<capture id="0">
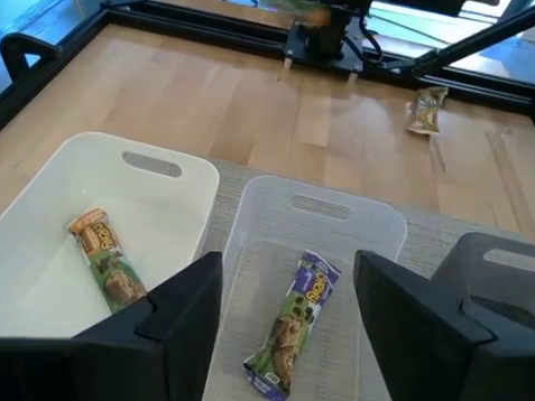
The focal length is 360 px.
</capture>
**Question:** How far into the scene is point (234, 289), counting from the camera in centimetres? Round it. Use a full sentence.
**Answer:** Measured from the camera, point (234, 289) is 33 centimetres away.

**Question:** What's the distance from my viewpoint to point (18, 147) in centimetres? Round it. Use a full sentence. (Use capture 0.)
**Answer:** The camera depth at point (18, 147) is 39 centimetres.

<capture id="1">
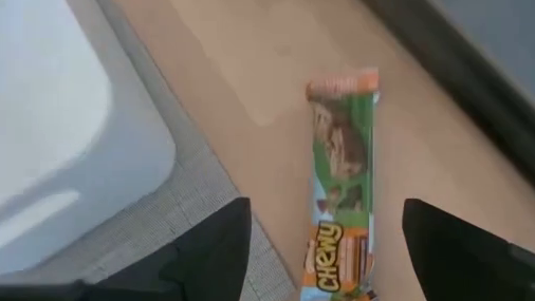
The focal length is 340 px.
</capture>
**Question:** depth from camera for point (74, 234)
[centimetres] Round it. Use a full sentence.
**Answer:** Point (74, 234) lies at roughly 19 centimetres from the camera.

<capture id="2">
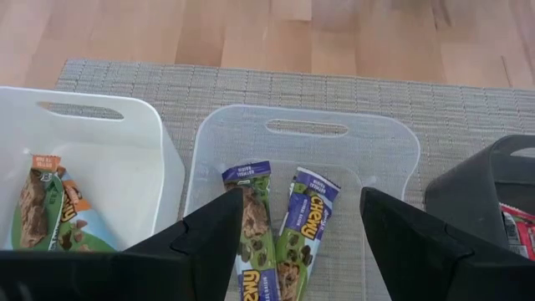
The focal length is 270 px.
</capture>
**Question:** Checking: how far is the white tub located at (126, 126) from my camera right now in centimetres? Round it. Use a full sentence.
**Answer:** In this image, the depth of the white tub located at (126, 126) is roughly 20 centimetres.

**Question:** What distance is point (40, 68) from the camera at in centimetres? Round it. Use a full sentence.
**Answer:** From where the picture was taken, point (40, 68) is about 27 centimetres away.

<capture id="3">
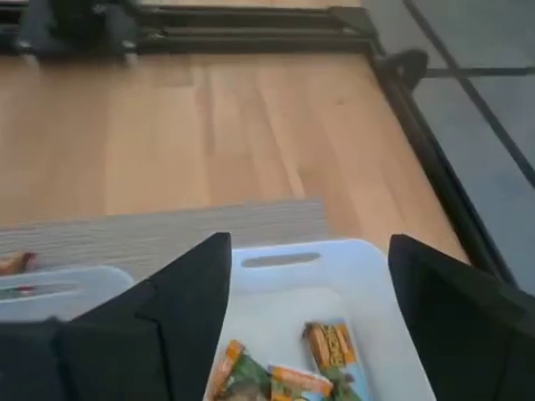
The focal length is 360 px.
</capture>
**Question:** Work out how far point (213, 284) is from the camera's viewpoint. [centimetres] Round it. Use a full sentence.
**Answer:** The camera is separated from point (213, 284) by 9 centimetres.

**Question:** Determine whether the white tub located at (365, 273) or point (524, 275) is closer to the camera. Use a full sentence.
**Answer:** Depth-wise, of the white tub located at (365, 273) and point (524, 275), the nearer is the white tub located at (365, 273).

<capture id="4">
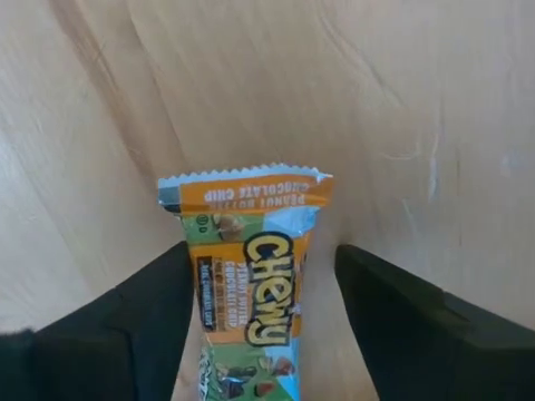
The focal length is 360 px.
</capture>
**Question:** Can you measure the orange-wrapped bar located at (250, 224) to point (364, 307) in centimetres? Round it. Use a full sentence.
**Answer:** The actual distance between the orange-wrapped bar located at (250, 224) and point (364, 307) is close to 4 centimetres.

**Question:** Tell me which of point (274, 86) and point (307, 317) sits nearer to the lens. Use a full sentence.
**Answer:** Between point (274, 86) and point (307, 317), the one closer to the camera is point (274, 86).

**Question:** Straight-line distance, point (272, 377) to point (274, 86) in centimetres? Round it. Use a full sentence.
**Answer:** The segment joining point (272, 377) and point (274, 86) has a length of 8 centimetres.

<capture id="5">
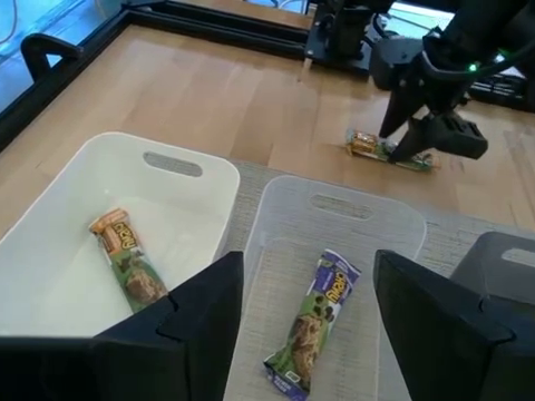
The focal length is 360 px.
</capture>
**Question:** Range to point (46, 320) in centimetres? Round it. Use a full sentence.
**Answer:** From the lens, point (46, 320) is about 28 centimetres away.

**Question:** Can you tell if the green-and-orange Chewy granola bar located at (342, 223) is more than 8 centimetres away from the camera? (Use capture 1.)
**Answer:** Yep

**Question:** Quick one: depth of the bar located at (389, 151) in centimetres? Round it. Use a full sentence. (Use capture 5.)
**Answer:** Measured from the camera, the bar located at (389, 151) is 47 centimetres away.

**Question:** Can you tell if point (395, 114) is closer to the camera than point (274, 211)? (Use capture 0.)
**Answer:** Nope

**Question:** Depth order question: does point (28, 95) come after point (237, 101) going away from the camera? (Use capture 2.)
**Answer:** Nope

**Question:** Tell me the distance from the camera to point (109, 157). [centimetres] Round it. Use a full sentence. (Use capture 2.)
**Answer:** Seen from the camera, point (109, 157) lies at a depth of 24 centimetres.

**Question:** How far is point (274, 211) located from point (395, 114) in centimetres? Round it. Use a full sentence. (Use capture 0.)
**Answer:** The distance of point (274, 211) from point (395, 114) is about 33 centimetres.

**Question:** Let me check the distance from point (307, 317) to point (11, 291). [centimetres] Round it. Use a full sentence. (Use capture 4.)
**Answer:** The real-world distance between point (307, 317) and point (11, 291) is approximately 10 centimetres.

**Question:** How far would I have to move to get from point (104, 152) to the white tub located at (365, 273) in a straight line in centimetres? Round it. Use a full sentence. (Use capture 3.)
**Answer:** Measured point to point, point (104, 152) and the white tub located at (365, 273) are 27 centimetres apart.

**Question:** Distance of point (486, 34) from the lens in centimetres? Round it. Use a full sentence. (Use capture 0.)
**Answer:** Point (486, 34) sits 55 centimetres from the camera.

